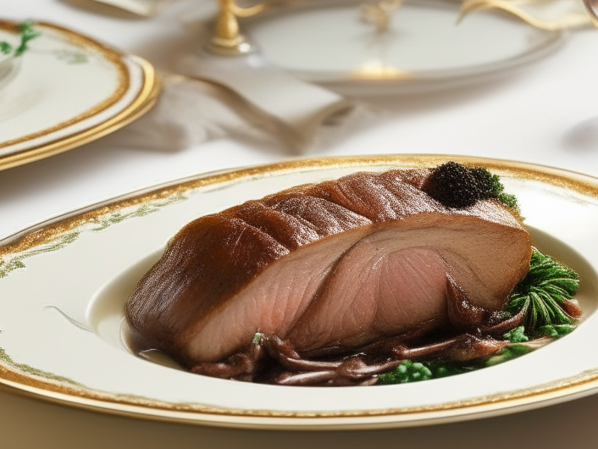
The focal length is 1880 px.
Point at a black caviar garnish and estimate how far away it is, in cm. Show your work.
Position in the image: (466, 186)
Edges: (425, 180), (513, 196)
Size in pixels = √((513 - 425)² + (196 - 180)²) = 89 px
Real size ≈ 3.0 cm
Distance = focal length · real size / size in pixels = 1880 · 3.0 / 89 = 63.4 cm
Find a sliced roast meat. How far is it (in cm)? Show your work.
Position in the image: (328, 269)
Edges: (126, 307), (525, 235)
Size in pixels = √((525 - 126)² + (307 - 235)²) = 405 px
Real size ≈ 13.6 cm
Distance = focal length · real size / size in pixels = 1880 · 13.6 / 405 = 63.1 cm
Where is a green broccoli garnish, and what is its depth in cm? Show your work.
Position in the image: (532, 324)
Edges: (379, 384), (578, 276)
Size in pixels = √((578 - 379)² + (384 - 276)²) = 226 px
Real size ≈ 7.6 cm
Distance = focal length · real size / size in pixels = 1880 · 7.6 / 226 = 63.2 cm
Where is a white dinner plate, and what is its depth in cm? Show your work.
Position in the image: (401, 48)
Edges: (247, 35), (559, 46)
Size in pixels = √((559 - 247)² + (46 - 35)²) = 312 px
Real size ≈ 14.8 cm
Distance = focal length · real size / size in pixels = 1880 · 14.8 / 312 = 89.2 cm
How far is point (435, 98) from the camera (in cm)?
85.6
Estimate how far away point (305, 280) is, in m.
0.623
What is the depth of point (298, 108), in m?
0.826
